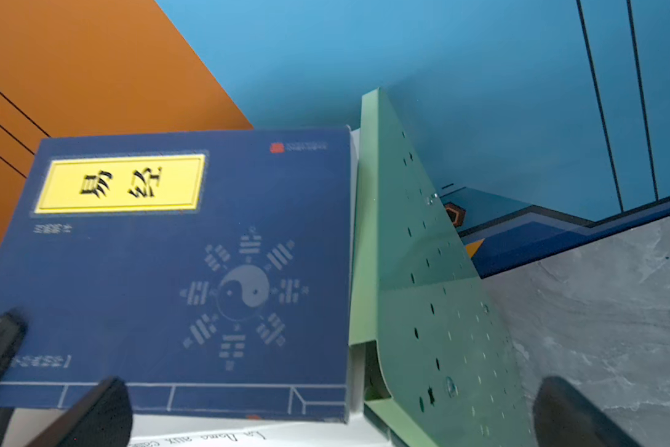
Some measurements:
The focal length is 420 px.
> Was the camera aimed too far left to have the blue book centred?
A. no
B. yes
A. no
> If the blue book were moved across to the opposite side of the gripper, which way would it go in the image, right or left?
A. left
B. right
B. right
